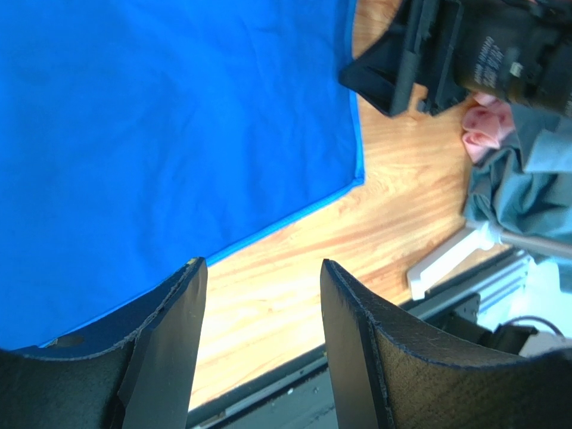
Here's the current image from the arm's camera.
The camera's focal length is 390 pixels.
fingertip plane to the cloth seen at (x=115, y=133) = 5.3 inches
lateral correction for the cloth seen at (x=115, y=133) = left 4.1 inches
